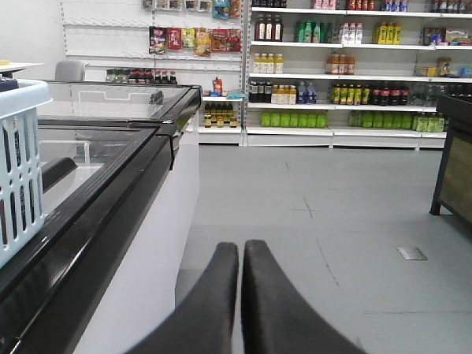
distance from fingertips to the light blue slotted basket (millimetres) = 315
